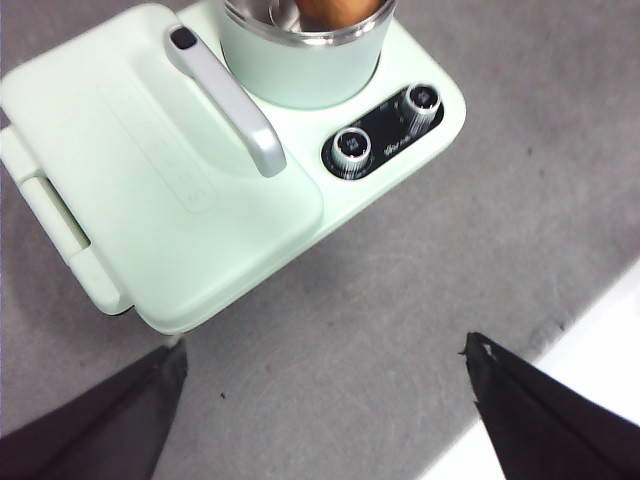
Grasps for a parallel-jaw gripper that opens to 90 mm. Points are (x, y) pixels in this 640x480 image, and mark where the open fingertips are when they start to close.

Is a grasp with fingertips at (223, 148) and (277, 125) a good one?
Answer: Yes

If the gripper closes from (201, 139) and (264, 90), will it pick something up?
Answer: Yes

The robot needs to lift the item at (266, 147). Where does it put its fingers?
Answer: [[202, 119], [249, 90]]

